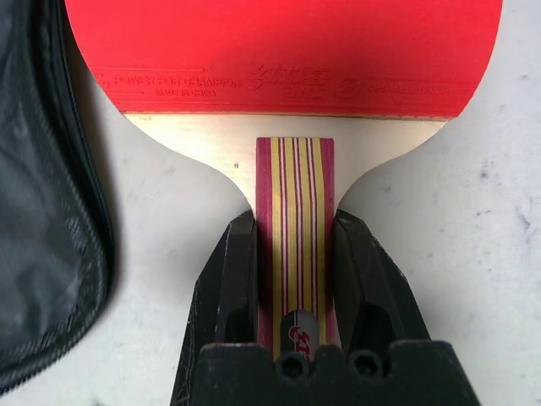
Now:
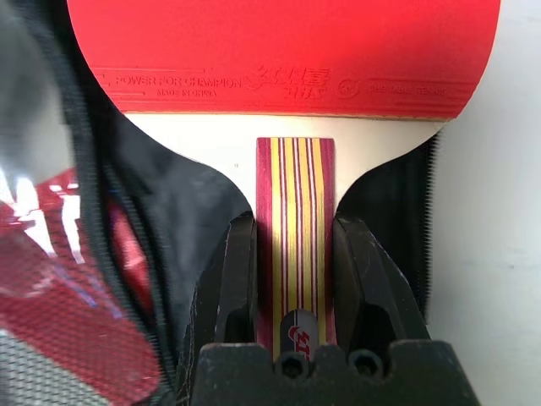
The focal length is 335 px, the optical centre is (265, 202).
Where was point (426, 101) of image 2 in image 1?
moved
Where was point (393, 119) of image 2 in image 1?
moved
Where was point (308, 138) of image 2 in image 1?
moved
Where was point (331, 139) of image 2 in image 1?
moved
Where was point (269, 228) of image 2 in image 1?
moved
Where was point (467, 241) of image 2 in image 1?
[120, 164]
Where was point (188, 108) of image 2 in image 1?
moved
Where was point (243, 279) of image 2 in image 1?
on the gripper
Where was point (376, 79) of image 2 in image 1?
moved
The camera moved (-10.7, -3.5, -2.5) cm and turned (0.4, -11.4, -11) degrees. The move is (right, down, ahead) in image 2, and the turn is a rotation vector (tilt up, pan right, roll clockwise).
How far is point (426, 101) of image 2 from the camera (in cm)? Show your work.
Match in image 1: it moved, so can't triangulate
Depth by eye ≈ 10.9 cm
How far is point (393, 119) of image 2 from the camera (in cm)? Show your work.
Match in image 1: it moved, so can't triangulate
Depth by eye ≈ 11.2 cm
